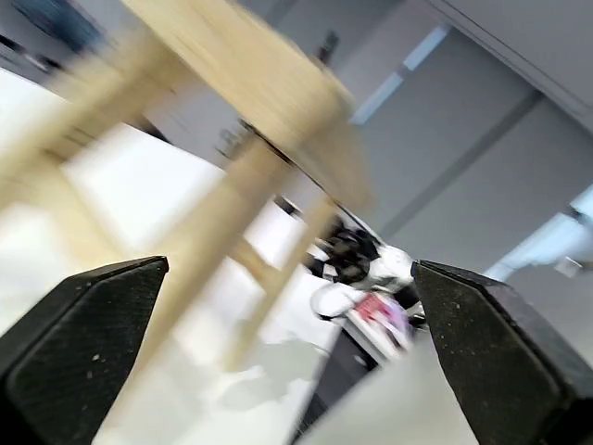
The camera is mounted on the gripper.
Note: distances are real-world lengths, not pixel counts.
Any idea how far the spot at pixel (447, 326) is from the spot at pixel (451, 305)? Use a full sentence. The straight-line distance between the spot at pixel (447, 326) and the spot at pixel (451, 305) is 0.6 cm.
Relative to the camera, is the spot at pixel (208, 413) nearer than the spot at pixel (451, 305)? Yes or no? No.
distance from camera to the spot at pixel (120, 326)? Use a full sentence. The picture puts the spot at pixel (120, 326) at a depth of 7.4 cm.
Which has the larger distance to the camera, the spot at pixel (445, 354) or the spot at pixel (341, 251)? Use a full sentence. In this photo, of the spot at pixel (445, 354) and the spot at pixel (341, 251), the more distant one is the spot at pixel (341, 251).
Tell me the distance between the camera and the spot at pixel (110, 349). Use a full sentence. In this image, the depth of the spot at pixel (110, 349) is roughly 6.9 cm.
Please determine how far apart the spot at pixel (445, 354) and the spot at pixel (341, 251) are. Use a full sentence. In the real scene, the spot at pixel (445, 354) and the spot at pixel (341, 251) are separated by 31.5 cm, point to point.
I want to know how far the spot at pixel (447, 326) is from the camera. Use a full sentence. The picture puts the spot at pixel (447, 326) at a depth of 8.0 cm.
